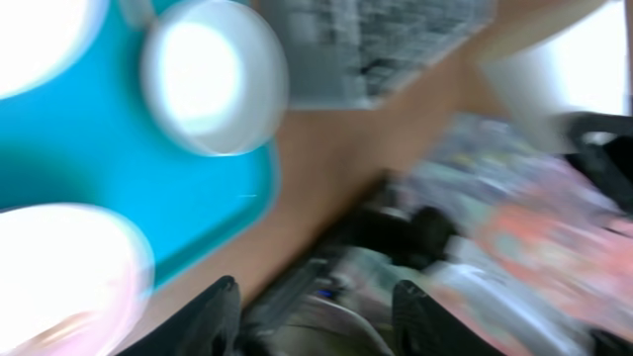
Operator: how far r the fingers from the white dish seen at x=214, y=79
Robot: 250 millimeters
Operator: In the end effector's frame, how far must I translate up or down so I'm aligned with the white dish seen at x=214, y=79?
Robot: Up by 25 millimeters
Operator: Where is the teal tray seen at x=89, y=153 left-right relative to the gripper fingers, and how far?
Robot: Left by 164 millimeters
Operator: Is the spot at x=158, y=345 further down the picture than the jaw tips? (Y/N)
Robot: Y
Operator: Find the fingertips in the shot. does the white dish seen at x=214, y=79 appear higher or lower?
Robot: Higher
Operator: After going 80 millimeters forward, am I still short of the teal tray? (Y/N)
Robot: Y
